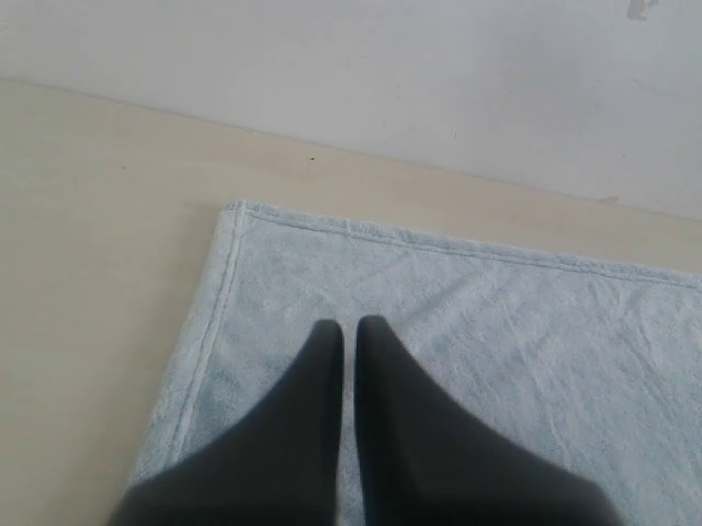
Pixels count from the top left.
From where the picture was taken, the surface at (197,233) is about 45.7 cm away.
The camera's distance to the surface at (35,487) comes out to 26.0 cm.
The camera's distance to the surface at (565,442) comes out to 34.7 cm.
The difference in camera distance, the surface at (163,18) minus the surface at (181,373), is 27.0 cm.
